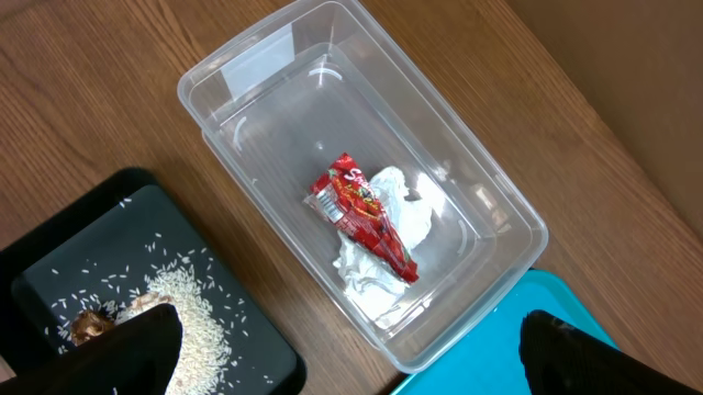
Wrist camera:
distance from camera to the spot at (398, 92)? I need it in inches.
The depth is 14.8 inches.
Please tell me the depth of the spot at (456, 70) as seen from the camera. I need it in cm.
45.7 centimeters from the camera.
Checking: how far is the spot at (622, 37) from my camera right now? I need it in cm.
It's roughly 40.0 centimeters from the lens.
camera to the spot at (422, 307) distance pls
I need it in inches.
Approximately 15.7 inches.
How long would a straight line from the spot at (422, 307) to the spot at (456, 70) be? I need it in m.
Somewhere around 0.298 meters.
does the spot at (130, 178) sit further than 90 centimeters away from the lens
Nope
